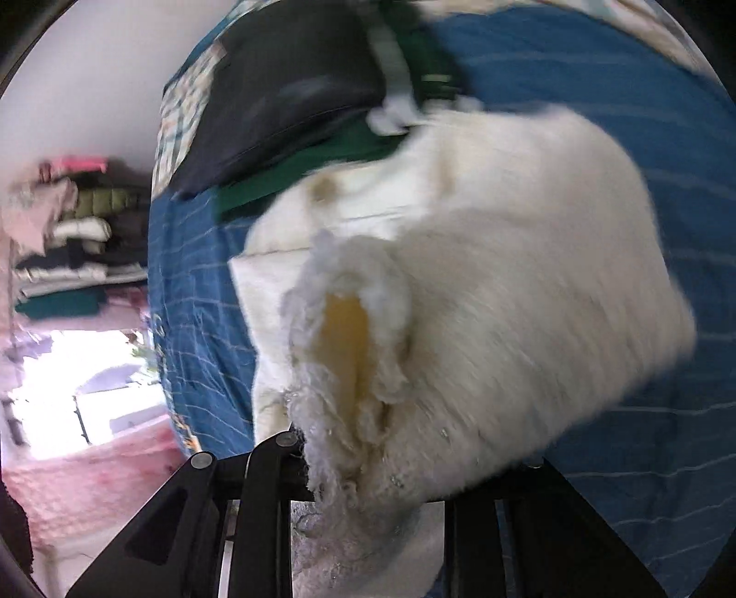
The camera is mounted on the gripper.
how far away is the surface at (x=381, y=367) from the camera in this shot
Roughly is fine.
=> ~0.07 m.
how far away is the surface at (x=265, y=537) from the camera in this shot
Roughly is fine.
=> ~0.04 m.
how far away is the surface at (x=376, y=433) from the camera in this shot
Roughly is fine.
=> ~0.06 m.
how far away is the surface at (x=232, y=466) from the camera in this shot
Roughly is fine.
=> ~0.07 m.
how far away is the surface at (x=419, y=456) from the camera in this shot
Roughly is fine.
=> ~0.06 m.
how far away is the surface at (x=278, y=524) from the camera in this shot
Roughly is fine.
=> ~0.04 m.
